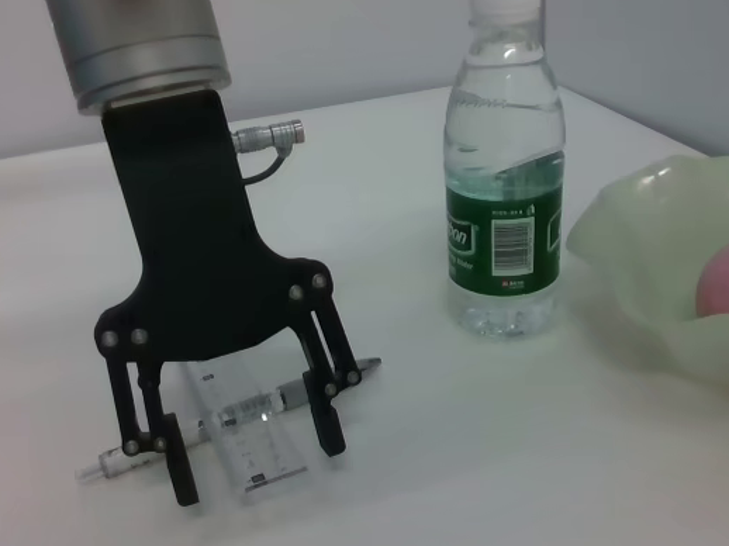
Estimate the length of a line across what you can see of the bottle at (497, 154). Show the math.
True span ≈ 5.8 cm
Opposite edges: (444, 154), (563, 154)
Span in pixels = 563 − 444 = 119 px
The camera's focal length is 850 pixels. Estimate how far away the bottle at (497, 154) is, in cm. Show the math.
Distance from the camera = focal length × true span ÷ span in pixels = 850 × 5.8 ÷ 119 = 41.4 cm
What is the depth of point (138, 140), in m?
0.282
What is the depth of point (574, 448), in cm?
37.2
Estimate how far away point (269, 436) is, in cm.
37.1
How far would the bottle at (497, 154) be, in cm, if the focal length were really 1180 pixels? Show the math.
Distance from the camera = focal length × true span ÷ span in pixels = 1180 × 5.8 ÷ 119 = 57.5 cm
